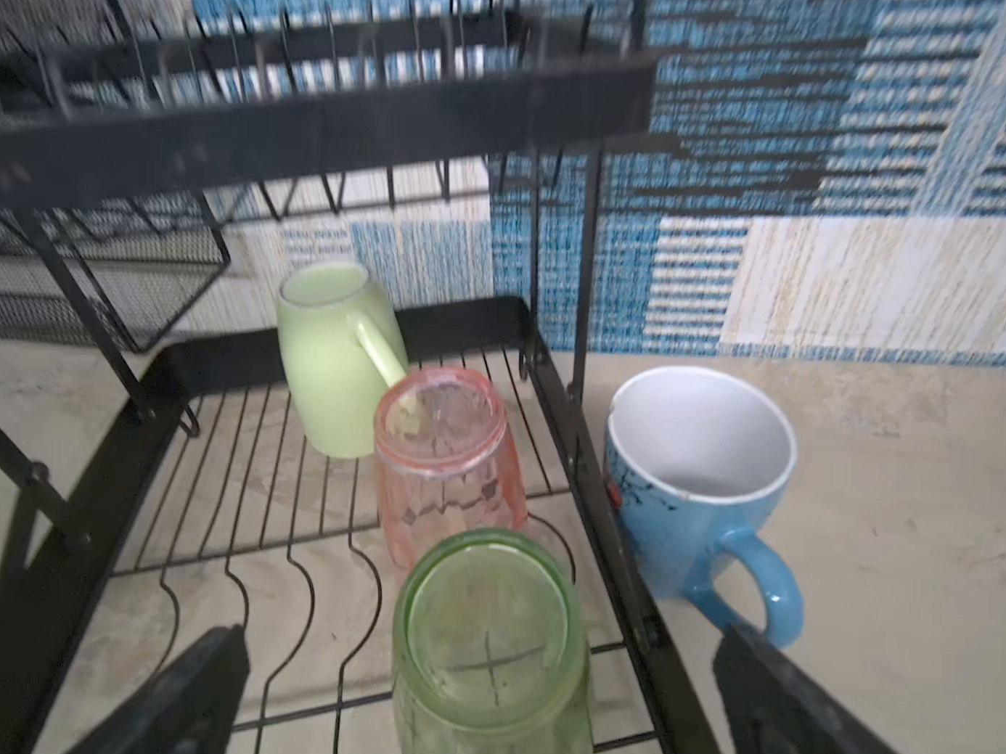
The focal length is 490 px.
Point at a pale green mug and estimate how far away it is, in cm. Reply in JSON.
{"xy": [339, 331], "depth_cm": 28.8}
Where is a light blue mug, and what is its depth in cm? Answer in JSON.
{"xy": [702, 440], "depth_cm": 26.7}
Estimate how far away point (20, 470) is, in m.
0.228
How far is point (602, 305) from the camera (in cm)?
45.6
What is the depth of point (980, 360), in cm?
42.6
